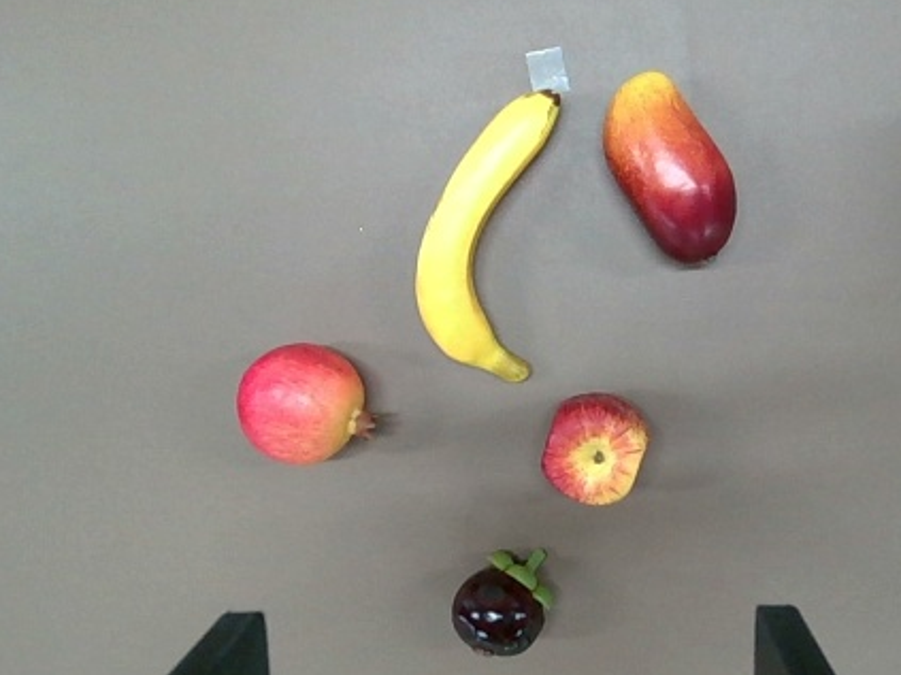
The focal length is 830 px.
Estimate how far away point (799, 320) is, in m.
0.553
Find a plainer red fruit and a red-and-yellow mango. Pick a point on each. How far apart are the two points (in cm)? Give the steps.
Plainer red fruit: pixel (301, 405), depth ~ 50.4 cm
Red-and-yellow mango: pixel (669, 169), depth ~ 48.9 cm
Difference in the image plane ~ 26.5 cm
Depth difference = 50.4 - 48.9 = 1.5 cm
Distance = sqrt(difference in the image plane**2 + depth difference**2) = sqrt(26.5**2 + 1.5**2) = 26.5 cm
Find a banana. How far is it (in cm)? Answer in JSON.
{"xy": [467, 235], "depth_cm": 51.9}
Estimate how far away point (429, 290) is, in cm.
52.1
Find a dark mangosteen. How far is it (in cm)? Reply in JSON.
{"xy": [499, 605], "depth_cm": 53.4}
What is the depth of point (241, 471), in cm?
57.7
